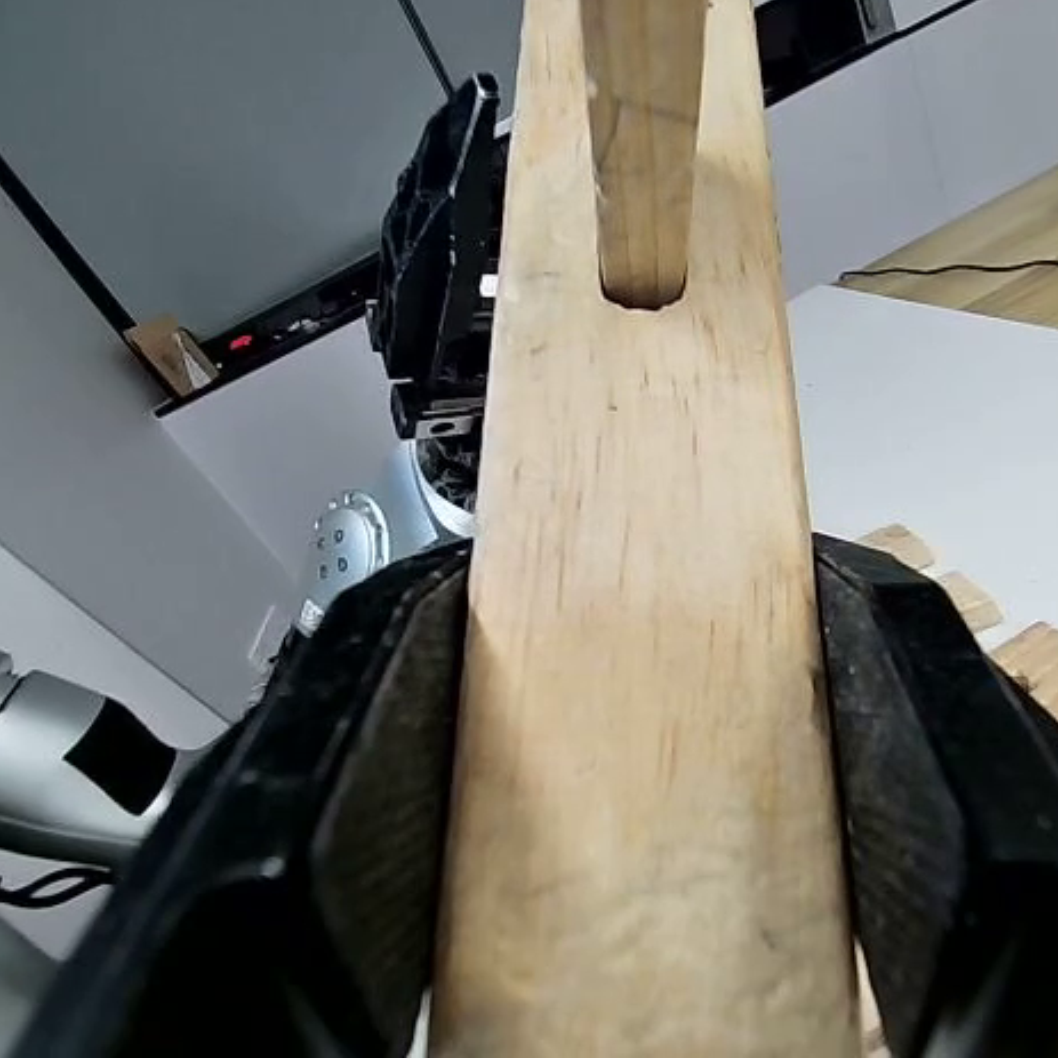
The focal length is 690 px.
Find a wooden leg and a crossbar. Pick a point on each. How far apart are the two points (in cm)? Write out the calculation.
Wooden leg: at (640, 419), depth ≈ 8.9 cm
Crossbar: at (652, 99), depth ≈ 7.5 cm
Gap in the image plane ≈ 3.2 cm
Depth gap = 8.9 − 7.5 = 1.4 cm
Straight-line distance = √(gap in the image plane² + depth gap²) = √(3.2² + 1.4²) = 3.5 cm
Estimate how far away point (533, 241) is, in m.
0.10
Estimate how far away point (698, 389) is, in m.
0.09
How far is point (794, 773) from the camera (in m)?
0.07
